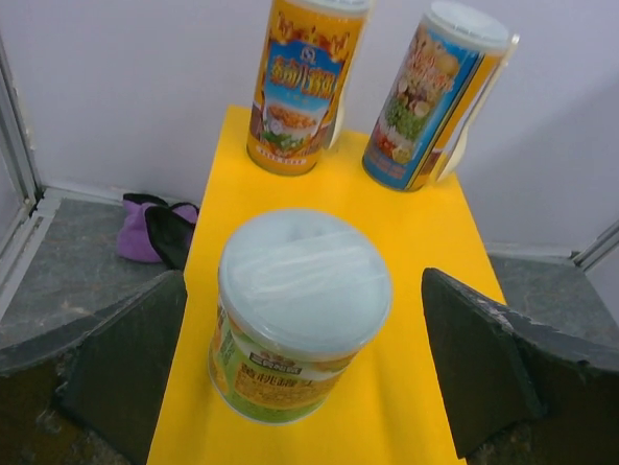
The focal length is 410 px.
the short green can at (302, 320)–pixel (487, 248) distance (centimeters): 83.4
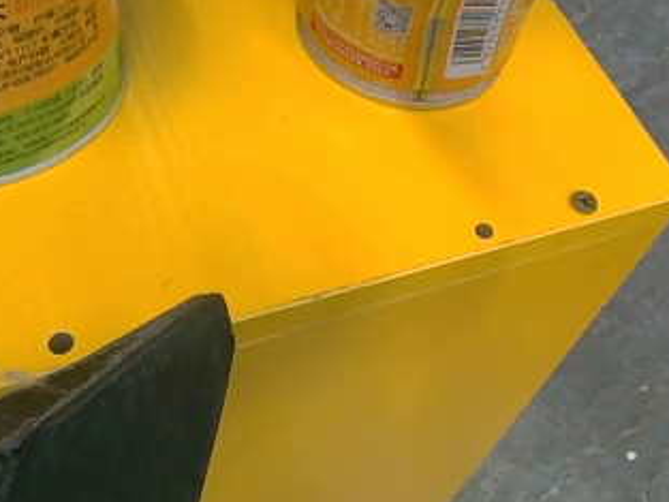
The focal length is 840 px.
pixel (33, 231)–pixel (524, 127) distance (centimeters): 13.0
